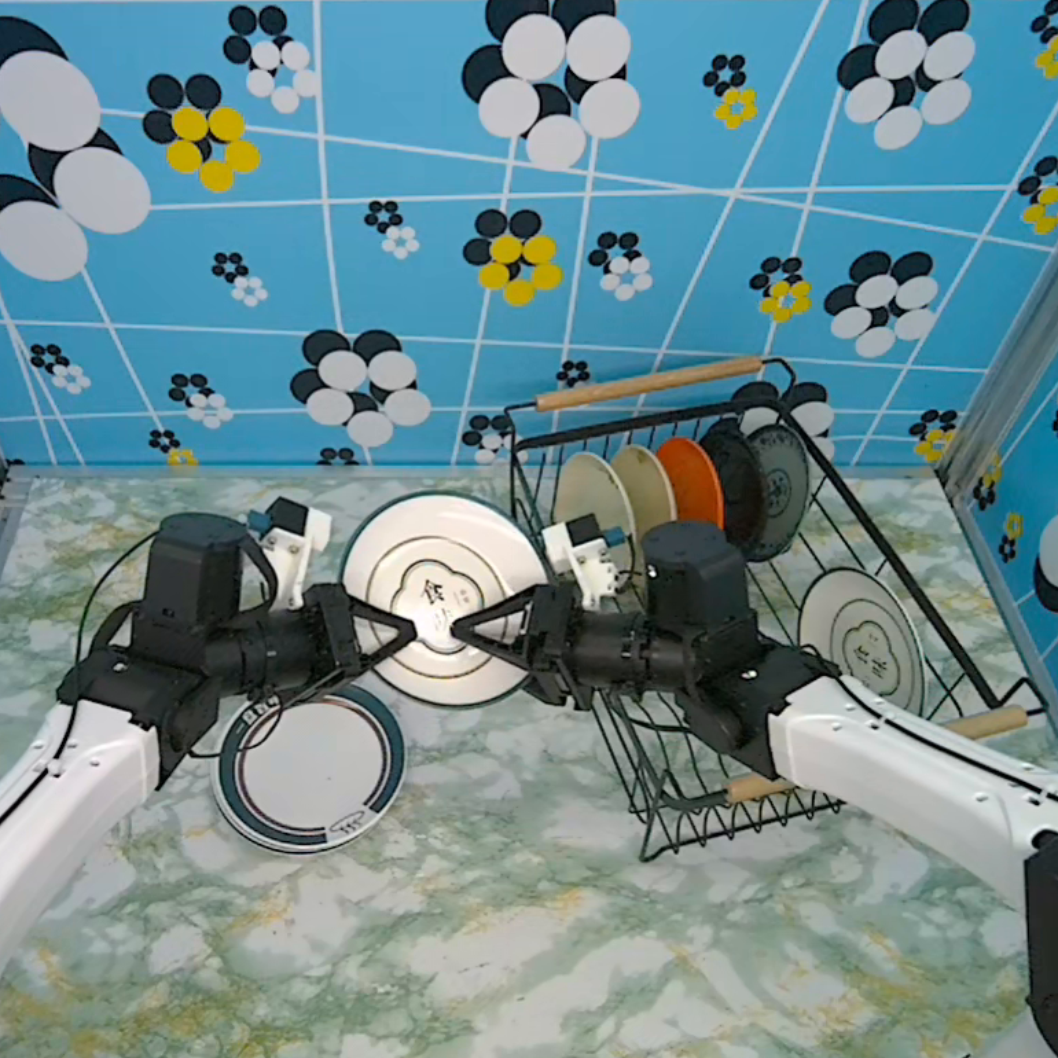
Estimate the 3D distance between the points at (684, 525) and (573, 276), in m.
0.461
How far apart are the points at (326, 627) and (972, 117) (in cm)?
76.3
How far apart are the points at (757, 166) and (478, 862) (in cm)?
71.0
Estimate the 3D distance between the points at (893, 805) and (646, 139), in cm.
65.7
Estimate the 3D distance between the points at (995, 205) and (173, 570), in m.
0.886
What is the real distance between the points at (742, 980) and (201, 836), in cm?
49.2
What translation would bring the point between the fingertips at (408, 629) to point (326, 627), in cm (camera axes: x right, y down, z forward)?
-5.7, -0.8, -9.2
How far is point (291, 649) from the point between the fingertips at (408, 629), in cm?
11.9
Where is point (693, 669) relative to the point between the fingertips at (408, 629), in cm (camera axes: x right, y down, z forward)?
19.1, 1.9, -11.8
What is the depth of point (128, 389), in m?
1.174
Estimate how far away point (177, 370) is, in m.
1.166
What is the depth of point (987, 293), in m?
1.078
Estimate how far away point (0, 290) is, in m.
1.070
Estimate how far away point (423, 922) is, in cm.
88.5
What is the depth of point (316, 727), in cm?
97.4
